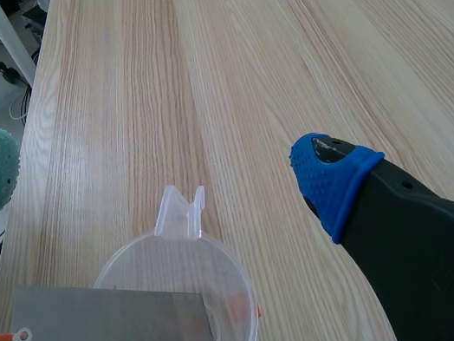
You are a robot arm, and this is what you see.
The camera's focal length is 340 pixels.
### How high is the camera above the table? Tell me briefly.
The camera is at 0.293 m.

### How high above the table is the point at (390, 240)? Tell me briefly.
It's 0.212 m up.

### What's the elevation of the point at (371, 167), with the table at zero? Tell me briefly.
Its height is 0.216 m.

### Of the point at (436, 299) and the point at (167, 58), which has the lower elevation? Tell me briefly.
It's the point at (167, 58).

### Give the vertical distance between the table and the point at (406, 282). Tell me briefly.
It's 0.210 m up.

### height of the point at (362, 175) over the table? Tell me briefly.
It's 0.215 m up.

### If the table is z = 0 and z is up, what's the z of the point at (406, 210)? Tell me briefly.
It's 0.221 m up.

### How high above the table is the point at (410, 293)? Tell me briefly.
Its height is 0.209 m.

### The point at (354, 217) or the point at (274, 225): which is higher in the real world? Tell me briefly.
It's the point at (354, 217).

